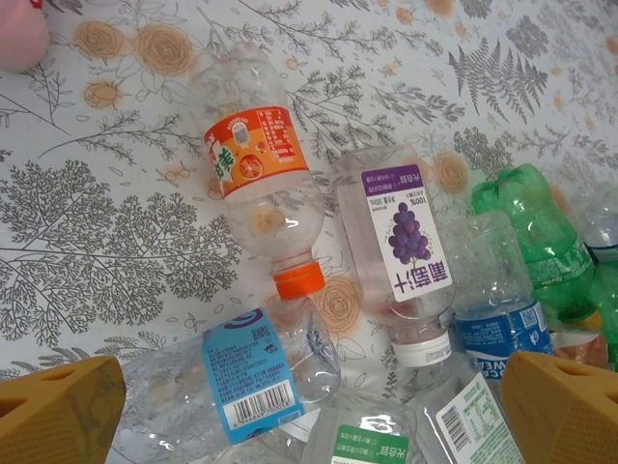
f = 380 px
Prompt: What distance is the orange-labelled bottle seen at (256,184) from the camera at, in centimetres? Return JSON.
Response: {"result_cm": 21.7}

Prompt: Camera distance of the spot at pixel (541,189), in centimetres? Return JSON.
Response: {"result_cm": 31.8}

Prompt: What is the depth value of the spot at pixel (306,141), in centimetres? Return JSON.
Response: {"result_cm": 29.9}

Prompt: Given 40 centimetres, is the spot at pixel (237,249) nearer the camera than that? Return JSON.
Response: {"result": true}

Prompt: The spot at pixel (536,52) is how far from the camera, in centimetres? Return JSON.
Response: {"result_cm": 45.0}

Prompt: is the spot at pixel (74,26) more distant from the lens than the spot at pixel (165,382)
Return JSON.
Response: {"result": true}

